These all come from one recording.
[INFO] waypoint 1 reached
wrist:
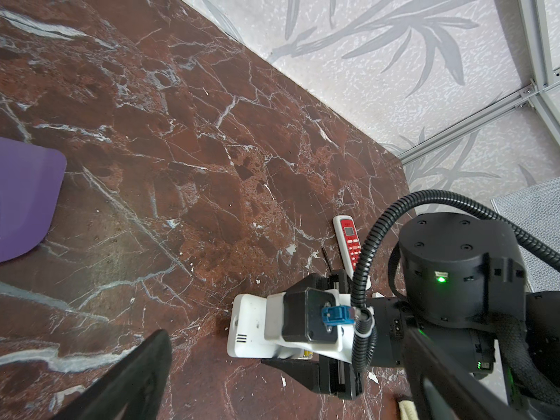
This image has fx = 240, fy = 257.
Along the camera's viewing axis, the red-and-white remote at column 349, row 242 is 0.436 metres out.
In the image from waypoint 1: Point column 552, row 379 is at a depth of 0.143 metres.
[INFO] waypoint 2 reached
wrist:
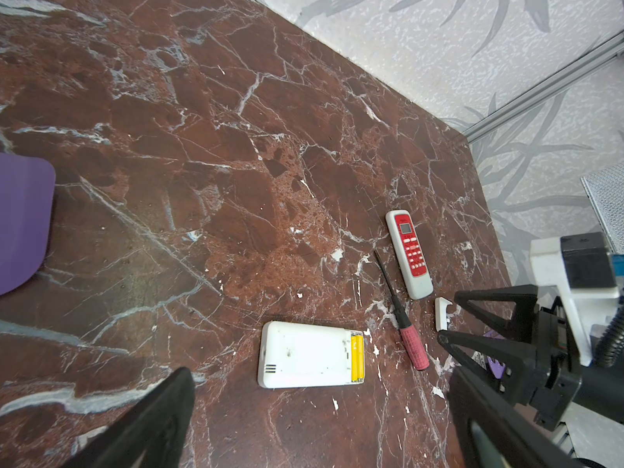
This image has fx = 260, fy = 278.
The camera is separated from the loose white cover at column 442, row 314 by 0.423 metres.
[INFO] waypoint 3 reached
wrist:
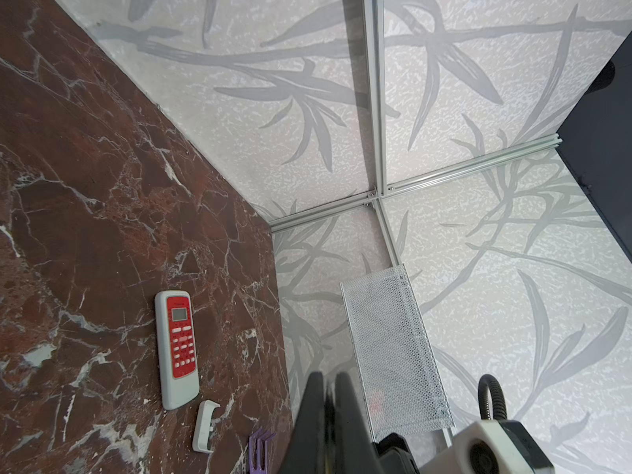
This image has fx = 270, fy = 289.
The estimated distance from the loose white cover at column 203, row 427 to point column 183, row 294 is 0.170 metres.
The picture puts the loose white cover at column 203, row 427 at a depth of 0.373 metres.
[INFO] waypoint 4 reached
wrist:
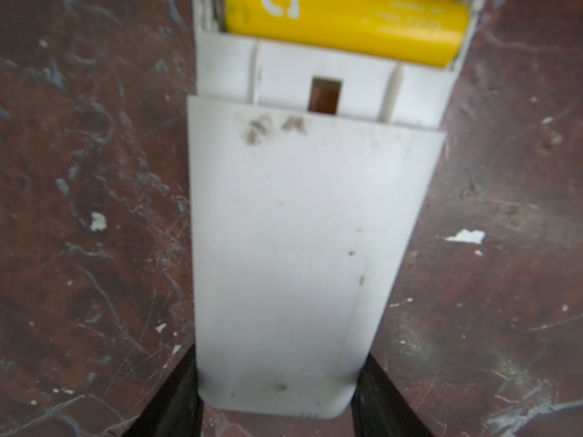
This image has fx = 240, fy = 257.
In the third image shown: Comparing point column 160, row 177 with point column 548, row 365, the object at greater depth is point column 548, row 365.
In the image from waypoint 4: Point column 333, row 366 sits 0.073 metres from the camera.
